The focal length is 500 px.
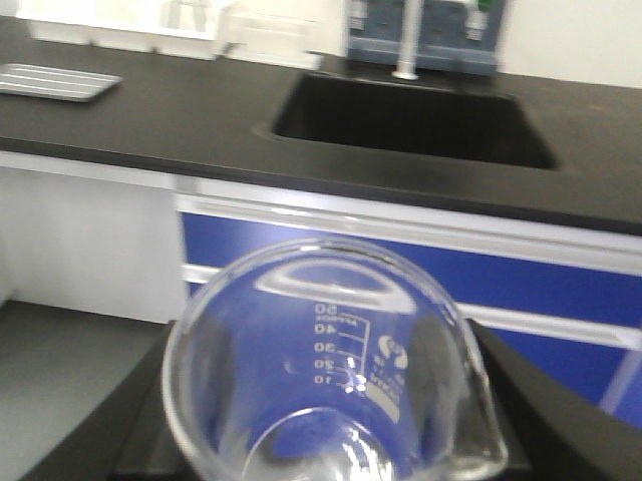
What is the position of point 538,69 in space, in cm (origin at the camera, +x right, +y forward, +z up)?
(58.7, 135.9, 42.3)

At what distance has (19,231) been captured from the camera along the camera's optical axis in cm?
143.8

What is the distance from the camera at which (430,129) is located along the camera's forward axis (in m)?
1.181

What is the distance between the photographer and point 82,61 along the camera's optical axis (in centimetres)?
115.3

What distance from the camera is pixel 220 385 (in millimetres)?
107

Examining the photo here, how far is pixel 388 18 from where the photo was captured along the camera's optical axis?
1269mm

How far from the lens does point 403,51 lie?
4.023 ft

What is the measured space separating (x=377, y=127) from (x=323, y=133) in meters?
0.132

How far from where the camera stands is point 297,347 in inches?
4.73

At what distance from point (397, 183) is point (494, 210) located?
0.493 feet

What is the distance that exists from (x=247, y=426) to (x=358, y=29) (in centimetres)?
131.7

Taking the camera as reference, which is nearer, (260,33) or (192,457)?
(192,457)

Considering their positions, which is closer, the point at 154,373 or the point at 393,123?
the point at 154,373

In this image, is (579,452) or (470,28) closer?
(579,452)

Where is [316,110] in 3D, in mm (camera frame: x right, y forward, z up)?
(-12, 1197, 277)

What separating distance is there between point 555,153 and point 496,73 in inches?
19.36

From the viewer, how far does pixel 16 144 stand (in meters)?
0.800

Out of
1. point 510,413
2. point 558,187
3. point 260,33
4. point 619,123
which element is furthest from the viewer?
point 260,33

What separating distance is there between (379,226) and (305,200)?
125 millimetres

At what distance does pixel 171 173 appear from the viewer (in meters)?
0.790

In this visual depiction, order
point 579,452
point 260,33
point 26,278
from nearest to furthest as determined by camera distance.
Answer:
1. point 579,452
2. point 260,33
3. point 26,278

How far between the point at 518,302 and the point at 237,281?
80.1 centimetres

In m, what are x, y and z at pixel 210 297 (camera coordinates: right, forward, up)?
(-0.025, 0.111, -0.016)
